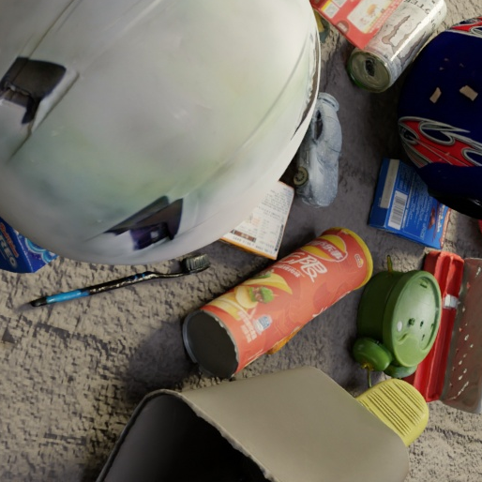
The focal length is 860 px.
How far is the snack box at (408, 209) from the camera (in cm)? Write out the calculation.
Edge pixels: (410, 166), (395, 235)
True size across the line of sight ≈ 8.9 cm
Size in the image = sqrt((410 - 395)^2 + (235 - 166)^2) = 71 px
Distance from the camera = focal length * true size / size in the image = 860 * 8.9 / 71 = 107.8 cm
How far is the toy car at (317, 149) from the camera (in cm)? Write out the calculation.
Edge pixels: (325, 92), (312, 206)
True size across the line of sight ≈ 11.9 cm
Size in the image = sqrt((325 - 312)^2 + (206 - 92)^2) = 115 px
Distance from the camera = focal length * true size / size in the image = 860 * 11.9 / 115 = 89.0 cm
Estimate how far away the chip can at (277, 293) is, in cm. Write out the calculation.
Edge pixels: (190, 358), (369, 249)
True size across the line of sight ≈ 20.7 cm
Size in the image = sqrt((369 - 190)^2 + (358 - 249)^2) = 210 px
Distance from the camera = focal length * true size / size in the image = 860 * 20.7 / 210 = 84.8 cm
